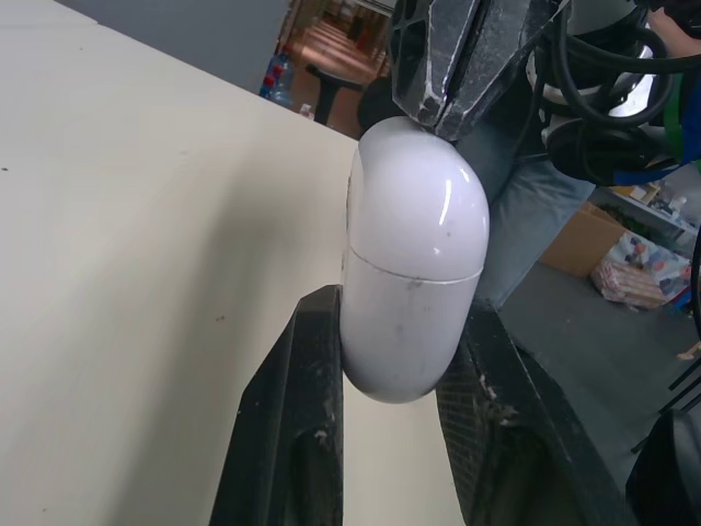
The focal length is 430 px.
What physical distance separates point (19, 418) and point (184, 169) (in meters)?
0.205

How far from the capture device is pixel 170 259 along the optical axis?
0.722 ft

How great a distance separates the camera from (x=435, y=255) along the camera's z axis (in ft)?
0.197

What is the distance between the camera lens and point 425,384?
0.228ft

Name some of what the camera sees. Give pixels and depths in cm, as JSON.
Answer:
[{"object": "case", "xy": [416, 289], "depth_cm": 6.1}]

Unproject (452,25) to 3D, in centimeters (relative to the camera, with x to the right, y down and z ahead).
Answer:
(1.7, -4.0, 7.3)

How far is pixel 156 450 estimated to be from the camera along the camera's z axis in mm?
141

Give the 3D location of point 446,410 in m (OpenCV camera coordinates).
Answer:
(0.016, 0.025, 0.074)

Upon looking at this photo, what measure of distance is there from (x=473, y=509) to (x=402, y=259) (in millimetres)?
41

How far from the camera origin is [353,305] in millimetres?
67

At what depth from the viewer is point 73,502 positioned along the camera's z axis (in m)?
0.120

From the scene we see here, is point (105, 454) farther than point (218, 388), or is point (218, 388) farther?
point (218, 388)

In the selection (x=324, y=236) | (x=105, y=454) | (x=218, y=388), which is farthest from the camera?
(x=324, y=236)

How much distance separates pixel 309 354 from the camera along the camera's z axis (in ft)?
0.215

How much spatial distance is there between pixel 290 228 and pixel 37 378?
178mm

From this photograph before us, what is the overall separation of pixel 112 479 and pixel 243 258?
137 millimetres

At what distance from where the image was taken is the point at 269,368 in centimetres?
6.5
